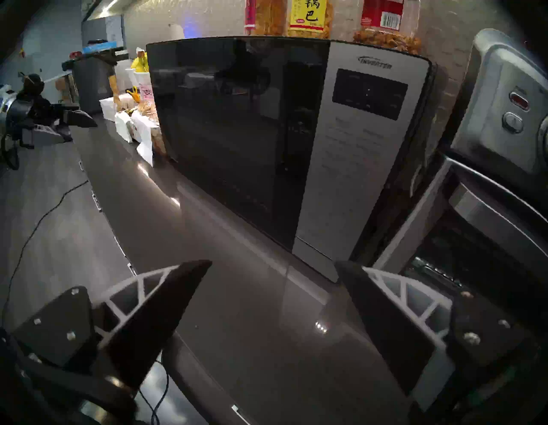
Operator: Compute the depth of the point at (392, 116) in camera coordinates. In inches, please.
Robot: The depth is 6.3 in.
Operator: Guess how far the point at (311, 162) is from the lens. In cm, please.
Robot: About 23.7 cm.
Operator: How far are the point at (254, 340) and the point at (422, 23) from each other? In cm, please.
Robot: Just about 63.7 cm.
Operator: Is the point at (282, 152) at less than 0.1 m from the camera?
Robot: no
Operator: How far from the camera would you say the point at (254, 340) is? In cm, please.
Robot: Looks like 25.1 cm.
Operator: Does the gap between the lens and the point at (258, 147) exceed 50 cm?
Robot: no
